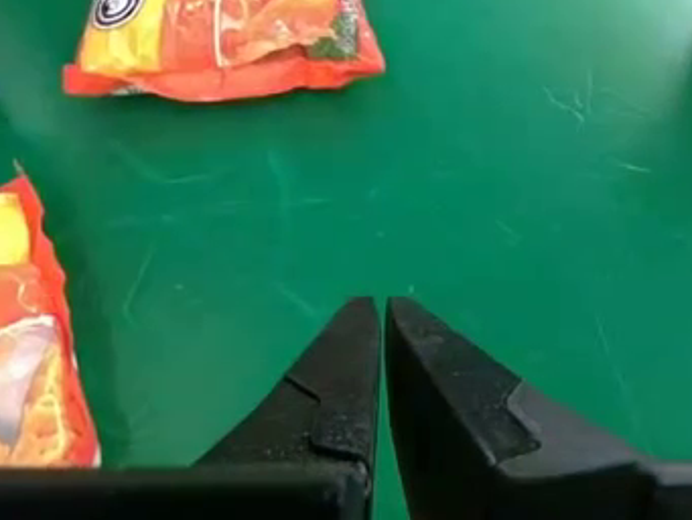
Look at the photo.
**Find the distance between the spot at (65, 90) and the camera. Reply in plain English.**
I'd say 0.271 m.

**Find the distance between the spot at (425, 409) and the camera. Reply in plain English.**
I'd say 0.083 m.

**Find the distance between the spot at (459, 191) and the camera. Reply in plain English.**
I'd say 0.238 m.

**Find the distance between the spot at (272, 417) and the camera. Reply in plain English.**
I'd say 0.068 m.

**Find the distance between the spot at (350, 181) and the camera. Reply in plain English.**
I'd say 0.242 m.

